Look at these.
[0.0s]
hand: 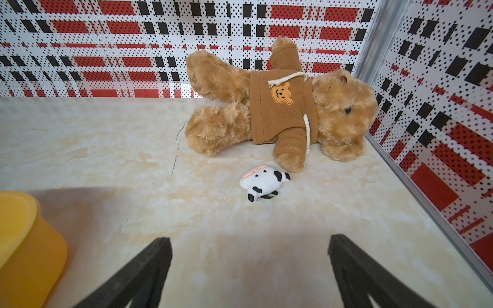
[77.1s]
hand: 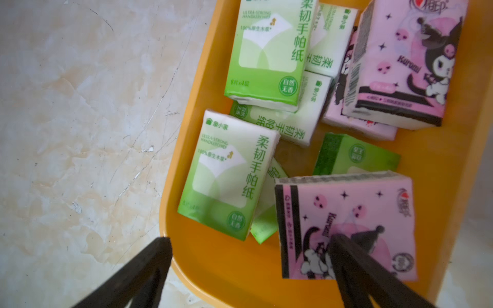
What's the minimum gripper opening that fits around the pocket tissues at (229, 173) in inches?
2.1 in.

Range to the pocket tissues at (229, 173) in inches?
4.7 in.

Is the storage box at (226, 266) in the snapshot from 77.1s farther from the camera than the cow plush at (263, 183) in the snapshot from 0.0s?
No.

